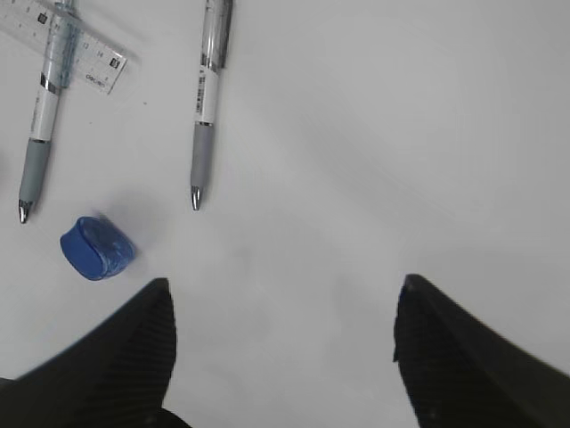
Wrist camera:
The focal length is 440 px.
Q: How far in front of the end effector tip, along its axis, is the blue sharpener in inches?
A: 4.9
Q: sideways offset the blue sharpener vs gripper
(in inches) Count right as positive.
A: -4.2
